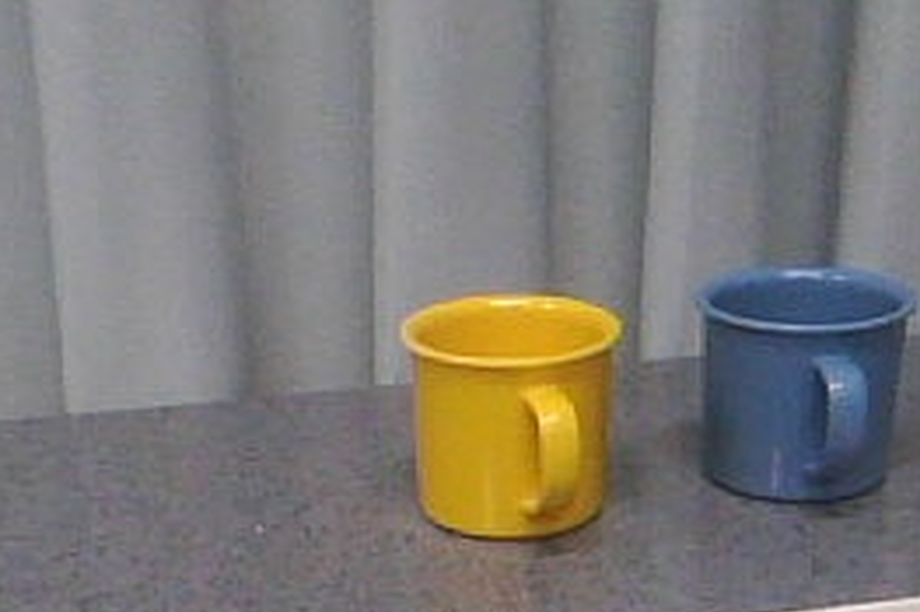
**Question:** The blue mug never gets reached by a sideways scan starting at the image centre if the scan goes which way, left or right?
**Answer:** left

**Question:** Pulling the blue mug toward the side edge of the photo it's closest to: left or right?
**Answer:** right

